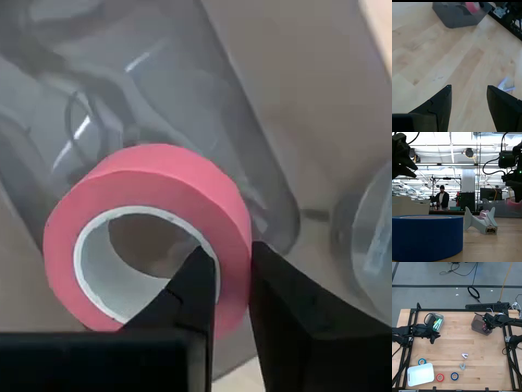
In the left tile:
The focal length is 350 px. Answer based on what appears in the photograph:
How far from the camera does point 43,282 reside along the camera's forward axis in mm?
163

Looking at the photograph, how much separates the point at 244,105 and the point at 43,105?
0.313 ft

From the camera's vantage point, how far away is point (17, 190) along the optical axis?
0.160m

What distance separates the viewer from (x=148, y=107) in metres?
0.168

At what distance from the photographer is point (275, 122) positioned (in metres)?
0.178

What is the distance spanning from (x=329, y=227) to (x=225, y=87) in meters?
0.090

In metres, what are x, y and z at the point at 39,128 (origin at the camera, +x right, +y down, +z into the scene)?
(-0.072, -0.031, 0.160)

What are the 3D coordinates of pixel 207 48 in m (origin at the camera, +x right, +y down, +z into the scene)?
(0.005, -0.072, 0.171)

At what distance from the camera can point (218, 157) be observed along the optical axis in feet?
0.569

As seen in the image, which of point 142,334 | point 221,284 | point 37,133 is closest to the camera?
point 142,334

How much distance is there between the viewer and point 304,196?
0.181m

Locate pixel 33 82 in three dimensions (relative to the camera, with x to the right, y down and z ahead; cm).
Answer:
(-7.4, -5.2, 15.9)

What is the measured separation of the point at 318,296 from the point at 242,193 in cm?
10.8

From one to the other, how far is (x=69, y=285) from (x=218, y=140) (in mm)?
99

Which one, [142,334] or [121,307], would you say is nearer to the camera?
[142,334]

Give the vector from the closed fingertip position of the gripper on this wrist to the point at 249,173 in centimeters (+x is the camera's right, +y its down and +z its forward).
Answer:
(1.6, -3.0, 6.7)

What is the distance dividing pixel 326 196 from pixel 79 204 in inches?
5.21

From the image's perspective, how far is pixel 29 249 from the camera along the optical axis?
162mm

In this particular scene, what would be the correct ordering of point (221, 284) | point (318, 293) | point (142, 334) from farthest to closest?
point (221, 284)
point (318, 293)
point (142, 334)

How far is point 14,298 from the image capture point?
16.1 cm

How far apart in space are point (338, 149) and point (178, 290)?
0.142 m

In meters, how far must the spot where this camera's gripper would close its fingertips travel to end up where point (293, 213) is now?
0.082

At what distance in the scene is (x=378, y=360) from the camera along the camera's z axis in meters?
0.041

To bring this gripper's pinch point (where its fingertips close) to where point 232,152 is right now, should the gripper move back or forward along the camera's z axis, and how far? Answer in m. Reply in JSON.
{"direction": "forward", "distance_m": 0.066}

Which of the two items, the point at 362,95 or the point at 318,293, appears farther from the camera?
the point at 362,95

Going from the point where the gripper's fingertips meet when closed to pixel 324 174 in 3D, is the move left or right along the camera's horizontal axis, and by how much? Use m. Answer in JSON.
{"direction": "right", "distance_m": 0.057}

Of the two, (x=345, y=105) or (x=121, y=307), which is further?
(x=345, y=105)
